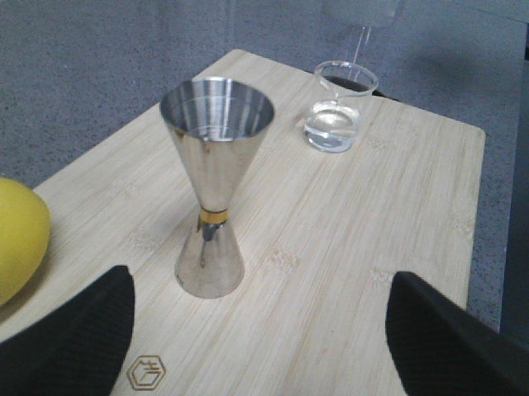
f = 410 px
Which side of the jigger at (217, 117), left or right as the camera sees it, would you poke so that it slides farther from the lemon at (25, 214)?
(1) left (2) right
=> 1
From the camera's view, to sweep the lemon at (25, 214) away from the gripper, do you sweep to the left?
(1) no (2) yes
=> 2
